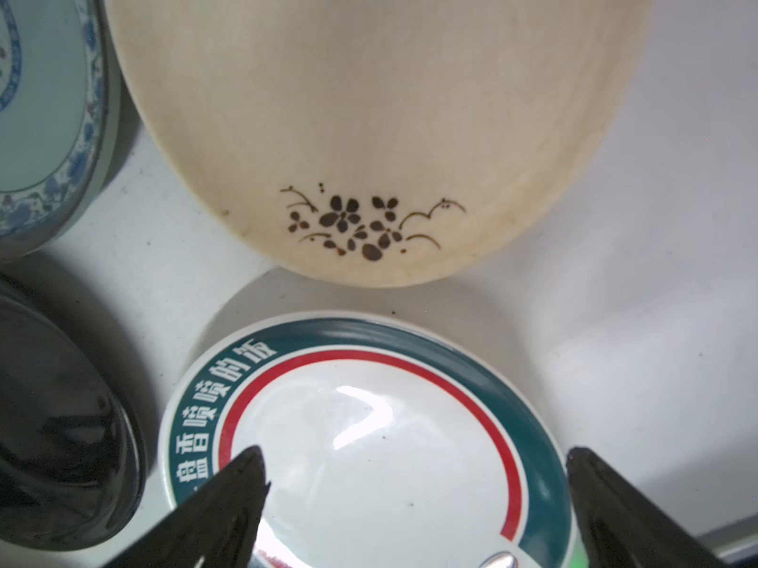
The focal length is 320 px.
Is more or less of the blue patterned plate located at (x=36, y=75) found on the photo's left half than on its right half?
more

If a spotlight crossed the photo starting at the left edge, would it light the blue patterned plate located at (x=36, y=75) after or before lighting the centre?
before

